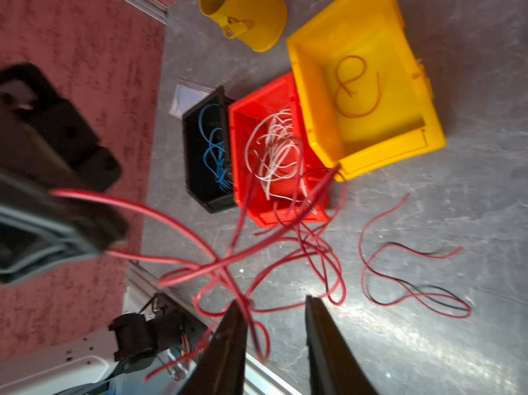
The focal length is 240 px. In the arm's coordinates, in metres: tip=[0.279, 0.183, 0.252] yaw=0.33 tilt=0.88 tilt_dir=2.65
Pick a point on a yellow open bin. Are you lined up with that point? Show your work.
Yellow open bin: at (391, 143)
Where the gripper would land if lowered straight down: (406, 247)
Error right in the picture ≈ 0.001 m
Error up in the picture ≈ 0.105 m
Picture right, in the arm's axes = (cos(yaw), sin(yaw)) = (cos(0.33), sin(0.33)) = (0.946, 0.324)
Picture up, in the arm's axes = (-sin(yaw), cos(yaw)) = (-0.324, 0.946)
Move = error right · picture right + error up · picture up = 0.001 · (0.946, 0.324) + 0.105 · (-0.324, 0.946) = (-0.033, 0.100) m
New position = tip + move = (0.279, 0.183) + (-0.033, 0.100) = (0.246, 0.283) m
Distance to move = √((-0.033)² + 0.100²) = 0.105 m
Lined up (within 0.02 m)? 0.105 ≥ 0.02, so no
